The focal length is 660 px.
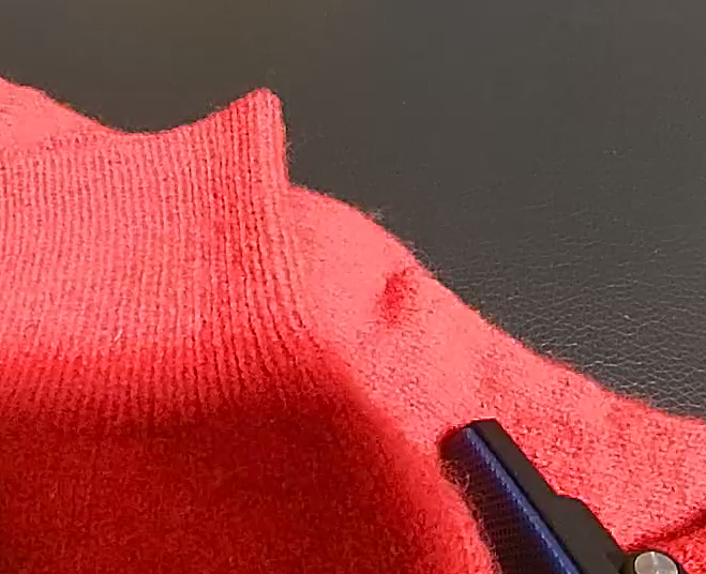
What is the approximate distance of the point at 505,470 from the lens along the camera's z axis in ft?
0.339

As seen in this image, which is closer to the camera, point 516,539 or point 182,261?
point 516,539

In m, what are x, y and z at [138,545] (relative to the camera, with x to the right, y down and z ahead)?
(-0.033, 0.043, 0.098)

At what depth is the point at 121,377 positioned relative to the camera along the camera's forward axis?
0.389 ft

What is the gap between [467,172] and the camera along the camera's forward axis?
0.168 m

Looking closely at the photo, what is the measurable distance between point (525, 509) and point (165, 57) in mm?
178

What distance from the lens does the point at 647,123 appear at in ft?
0.584

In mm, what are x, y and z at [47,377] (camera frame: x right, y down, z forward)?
(-58, 18, 117)

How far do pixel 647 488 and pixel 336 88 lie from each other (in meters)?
0.138

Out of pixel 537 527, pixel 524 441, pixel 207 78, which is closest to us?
pixel 537 527

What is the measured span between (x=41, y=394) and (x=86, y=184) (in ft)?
0.185

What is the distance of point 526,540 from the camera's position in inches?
3.62

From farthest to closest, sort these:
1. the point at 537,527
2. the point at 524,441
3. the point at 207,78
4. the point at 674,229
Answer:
the point at 207,78
the point at 674,229
the point at 524,441
the point at 537,527

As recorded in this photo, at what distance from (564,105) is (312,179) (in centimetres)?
7.9

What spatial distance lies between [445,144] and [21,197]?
0.111 metres

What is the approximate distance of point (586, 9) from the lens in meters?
0.212

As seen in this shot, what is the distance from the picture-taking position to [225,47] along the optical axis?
0.671 feet

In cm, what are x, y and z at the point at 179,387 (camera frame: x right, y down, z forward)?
(-3.2, 1.9, 11.8)

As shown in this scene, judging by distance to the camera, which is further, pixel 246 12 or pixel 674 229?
pixel 246 12

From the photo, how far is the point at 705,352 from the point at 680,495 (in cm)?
3.7

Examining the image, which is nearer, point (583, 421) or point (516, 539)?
point (516, 539)

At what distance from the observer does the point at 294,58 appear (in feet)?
0.655

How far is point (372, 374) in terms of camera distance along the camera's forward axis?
122 mm
